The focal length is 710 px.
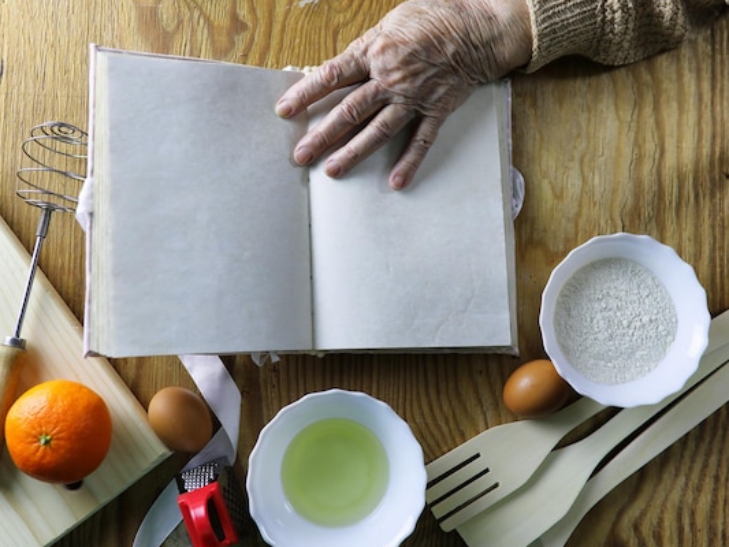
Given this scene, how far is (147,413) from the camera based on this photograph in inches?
31.2

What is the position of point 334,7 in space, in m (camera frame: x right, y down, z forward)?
(-0.04, -0.32, 0.85)

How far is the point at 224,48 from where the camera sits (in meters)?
0.84

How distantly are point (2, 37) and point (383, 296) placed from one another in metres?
0.56

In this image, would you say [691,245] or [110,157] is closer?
[110,157]

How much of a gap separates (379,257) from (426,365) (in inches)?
6.1

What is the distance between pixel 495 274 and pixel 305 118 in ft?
0.88

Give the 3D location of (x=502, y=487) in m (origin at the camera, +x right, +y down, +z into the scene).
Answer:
(0.16, 0.24, 0.80)

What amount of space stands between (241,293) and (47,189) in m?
0.30

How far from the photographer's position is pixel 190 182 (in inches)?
27.9

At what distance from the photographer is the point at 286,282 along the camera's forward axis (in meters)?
0.73

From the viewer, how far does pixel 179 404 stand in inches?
29.6

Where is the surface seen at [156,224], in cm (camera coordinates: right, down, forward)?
(-21, -5, 70)

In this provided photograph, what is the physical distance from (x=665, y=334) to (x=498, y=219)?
23 cm

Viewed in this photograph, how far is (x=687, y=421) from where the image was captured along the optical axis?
82 centimetres

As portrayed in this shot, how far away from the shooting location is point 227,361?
2.66 ft

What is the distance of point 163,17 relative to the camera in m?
0.85

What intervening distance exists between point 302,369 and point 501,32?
0.45 m

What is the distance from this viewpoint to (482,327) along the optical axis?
767 mm

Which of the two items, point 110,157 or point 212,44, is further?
point 212,44
